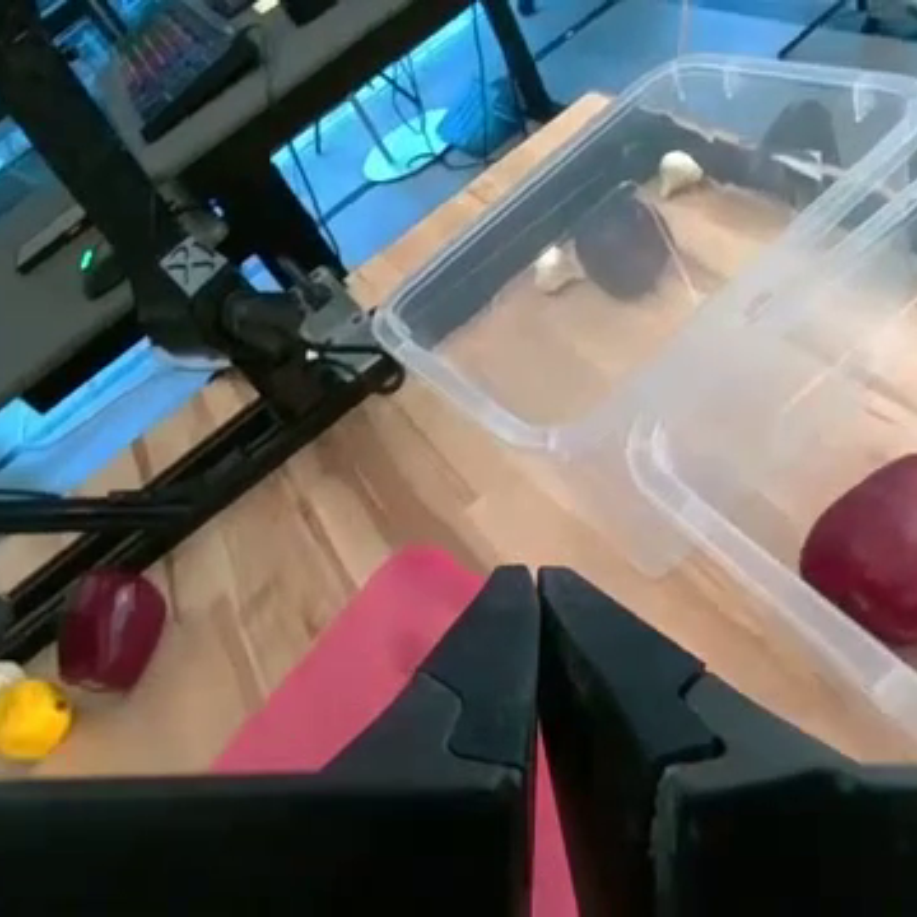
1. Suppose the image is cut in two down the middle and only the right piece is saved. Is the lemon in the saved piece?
No
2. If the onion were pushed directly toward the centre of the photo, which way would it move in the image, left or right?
Right
